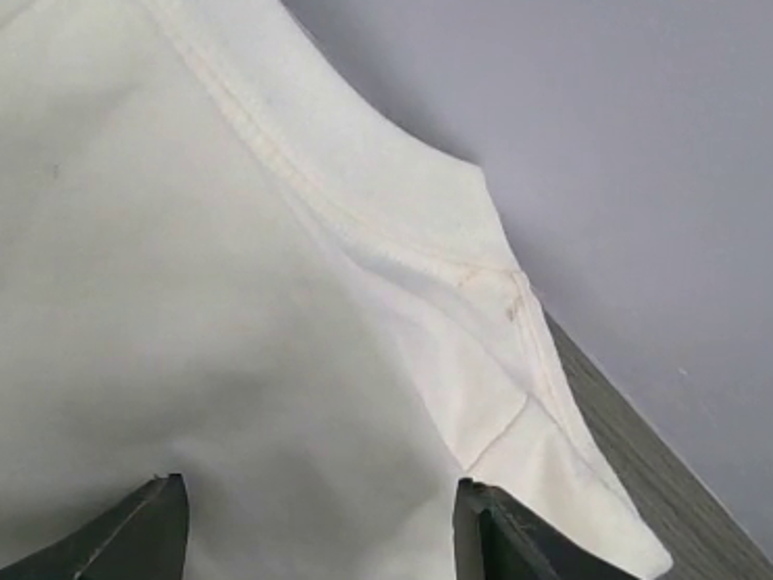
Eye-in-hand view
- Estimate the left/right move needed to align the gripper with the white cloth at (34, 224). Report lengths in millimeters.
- 48 millimeters to the left.
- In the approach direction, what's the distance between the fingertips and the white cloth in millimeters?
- Around 30 millimeters.
